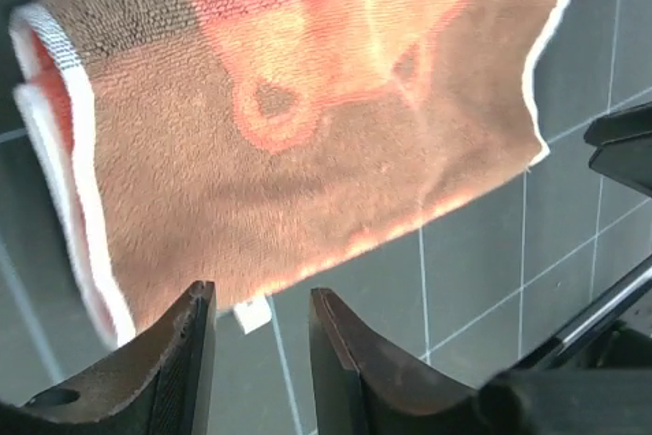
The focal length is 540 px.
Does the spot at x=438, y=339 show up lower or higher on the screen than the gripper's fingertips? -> lower
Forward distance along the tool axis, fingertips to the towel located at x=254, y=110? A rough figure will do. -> 91 millimetres
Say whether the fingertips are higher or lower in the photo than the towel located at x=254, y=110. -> lower
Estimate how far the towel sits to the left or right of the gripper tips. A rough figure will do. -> 3 millimetres to the left
